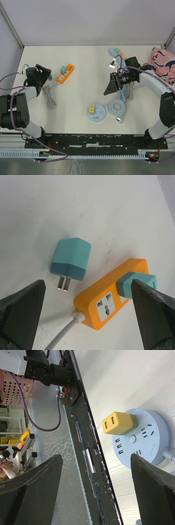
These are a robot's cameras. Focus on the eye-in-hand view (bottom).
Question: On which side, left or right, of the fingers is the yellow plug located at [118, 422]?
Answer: Pretty sure it's right.

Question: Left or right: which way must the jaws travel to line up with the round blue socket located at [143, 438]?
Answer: Right, I think.

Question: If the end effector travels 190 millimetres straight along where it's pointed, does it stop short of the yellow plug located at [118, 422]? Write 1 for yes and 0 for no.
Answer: 0

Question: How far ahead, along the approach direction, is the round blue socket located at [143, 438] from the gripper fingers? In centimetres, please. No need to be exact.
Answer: Around 9 centimetres forward.

